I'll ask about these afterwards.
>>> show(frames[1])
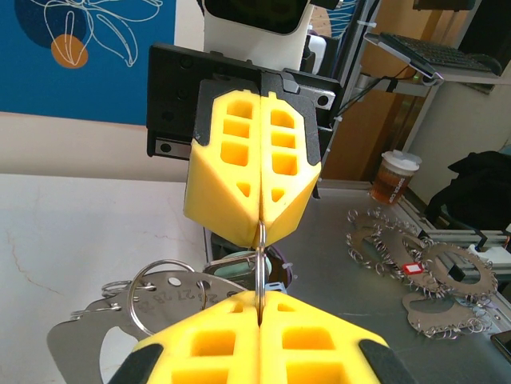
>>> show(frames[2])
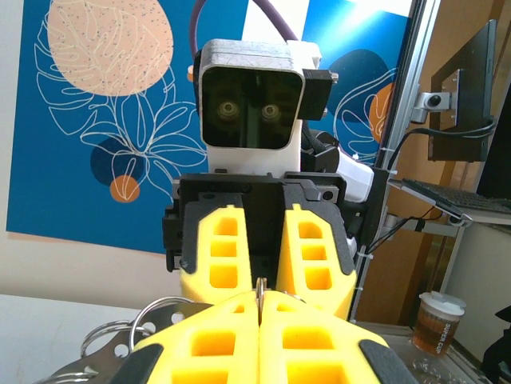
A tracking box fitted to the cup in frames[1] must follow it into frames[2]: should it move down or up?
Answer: down
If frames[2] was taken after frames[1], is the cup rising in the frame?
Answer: no
